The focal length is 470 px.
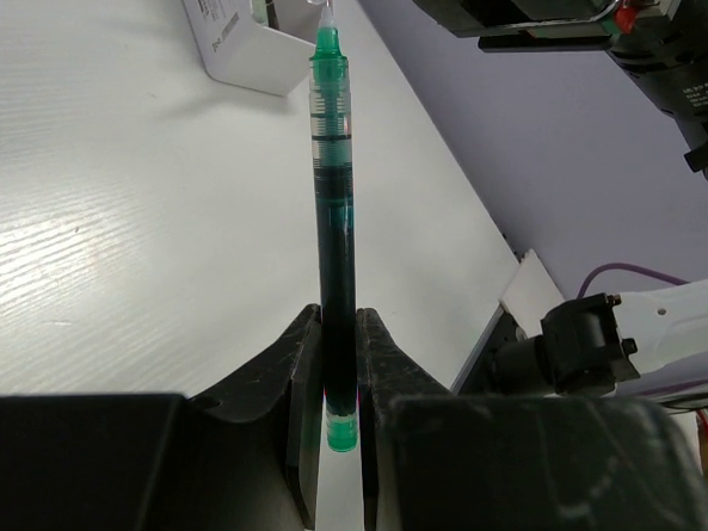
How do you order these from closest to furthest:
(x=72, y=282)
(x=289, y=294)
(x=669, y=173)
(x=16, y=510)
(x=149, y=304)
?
(x=16, y=510), (x=72, y=282), (x=149, y=304), (x=289, y=294), (x=669, y=173)

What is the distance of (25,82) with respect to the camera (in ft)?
0.938

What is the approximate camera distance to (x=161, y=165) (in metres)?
0.330

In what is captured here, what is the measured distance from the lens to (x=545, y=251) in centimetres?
73.7

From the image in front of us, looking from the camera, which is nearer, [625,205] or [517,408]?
[517,408]

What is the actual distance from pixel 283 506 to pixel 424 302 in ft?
1.387

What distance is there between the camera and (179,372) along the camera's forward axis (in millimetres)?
279

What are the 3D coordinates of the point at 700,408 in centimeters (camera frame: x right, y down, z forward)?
(50.7, 21.0, 67.2)

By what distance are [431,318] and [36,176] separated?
0.357m

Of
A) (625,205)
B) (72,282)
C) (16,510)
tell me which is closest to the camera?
(16,510)

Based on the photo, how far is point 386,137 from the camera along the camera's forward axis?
57.3cm

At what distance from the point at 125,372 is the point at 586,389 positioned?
1.252 feet

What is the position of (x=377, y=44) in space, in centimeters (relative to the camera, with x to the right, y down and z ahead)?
(3.4, -31.7, 66.7)

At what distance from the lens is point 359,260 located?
1.442 ft

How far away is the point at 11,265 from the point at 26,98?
111mm

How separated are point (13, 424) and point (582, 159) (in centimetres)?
73.6

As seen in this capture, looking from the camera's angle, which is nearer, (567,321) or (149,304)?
(149,304)

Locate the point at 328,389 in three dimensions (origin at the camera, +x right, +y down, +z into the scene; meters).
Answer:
(-0.007, 0.035, 0.132)

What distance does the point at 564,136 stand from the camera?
2.168 ft

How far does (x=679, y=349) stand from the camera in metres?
0.385

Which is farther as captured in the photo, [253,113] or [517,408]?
[253,113]

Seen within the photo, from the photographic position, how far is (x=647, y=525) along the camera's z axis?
28 mm

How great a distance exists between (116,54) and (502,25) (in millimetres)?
310
